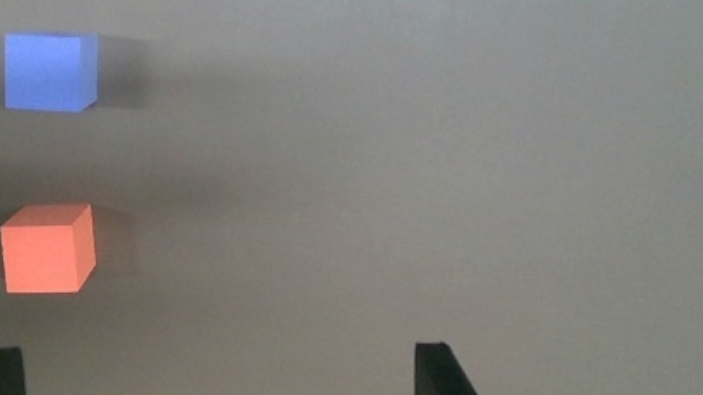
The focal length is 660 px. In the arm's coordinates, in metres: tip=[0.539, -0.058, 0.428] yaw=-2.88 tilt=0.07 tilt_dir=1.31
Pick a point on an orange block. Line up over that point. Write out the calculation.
Orange block: at (48, 253)
Going straight down, the gripper lands at: (264, 97)
Error right in the image ≈ -0.182 m
Error up in the image ≈ -0.122 m
Image right, in the arm's axes = (cos(yaw), sin(yaw)) = (cos(-2.88), sin(-2.88)) = (-0.966, -0.259)
Image up, in the arm's axes = (-sin(yaw), cos(yaw)) = (0.259, -0.966)
Move = error right × image right + error up × image up = -0.182 × (-0.966, -0.259) + (-0.122) × (0.259, -0.966) = (0.144, 0.165) m
Goal = tip + move = (0.539, -0.058) + (0.144, 0.165) = (0.683, 0.107) m
Length of the move = √(0.144² + 0.165²) = 0.219 m
Lined up before the move (within 0.02 m)? 0.219 ≥ 0.02, so no
